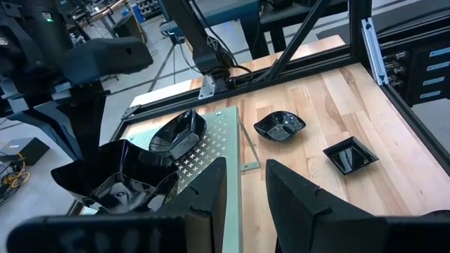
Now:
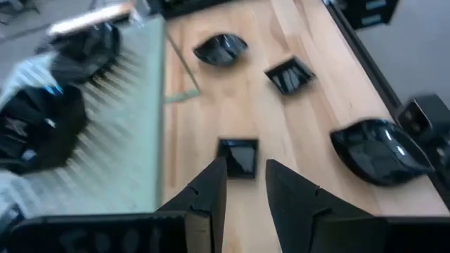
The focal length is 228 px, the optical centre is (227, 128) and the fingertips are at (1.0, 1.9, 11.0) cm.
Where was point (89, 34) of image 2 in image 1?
[179, 120]
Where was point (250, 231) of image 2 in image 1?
out of view
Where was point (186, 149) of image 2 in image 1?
[248, 222]
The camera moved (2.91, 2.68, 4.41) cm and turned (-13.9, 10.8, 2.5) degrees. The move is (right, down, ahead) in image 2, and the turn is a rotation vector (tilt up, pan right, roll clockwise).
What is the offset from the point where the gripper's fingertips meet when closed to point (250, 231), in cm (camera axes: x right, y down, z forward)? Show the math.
In image 1: out of view, so can't triangulate
Depth by eye ~ 28.1 cm
Right of the camera = (x - centre x) * depth / focal length = (250 - 227) * 28.1 / 228 = 2.8 cm
Down from the camera = (y - centre y) * depth / focal length = (231 - 128) * 28.1 / 228 = 12.7 cm
From the fingertips = (right, down, depth) - fingertips = (2.8, 12.7, 28.1) - (1.0, 1.9, 11.0) = (1.8, 10.8, 17.1) cm
Between the fingers? no
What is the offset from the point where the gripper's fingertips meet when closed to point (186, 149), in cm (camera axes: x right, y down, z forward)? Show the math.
In image 1: (248, 222)
Lens distortion: small
Without the rotation = (248, 222) rotated by (13.9, -10.8, -2.5) degrees = (207, 162)
Parallax in x = 207 - 186 = 21 px
Pixels from centre = 207 - 227 = -20 px
Depth = (focal length * move right - pixels from centre * move ahead) / parallax = (228 * 2.91 - (-20) * 4.41) / 21 = (663.48 - (-88.2)) / 21 = 751.68 / 21 = 35.8 cm
Right of the camera ~ -6.3 cm
Down from the camera ~ 3.2 cm
From the fingertips = (right, down, depth) - fingertips = (-6.3, 3.2, 35.8) - (1.0, 1.9, 11.0) = (-7.3, 1.3, 24.8) cm
Between the fingers? no
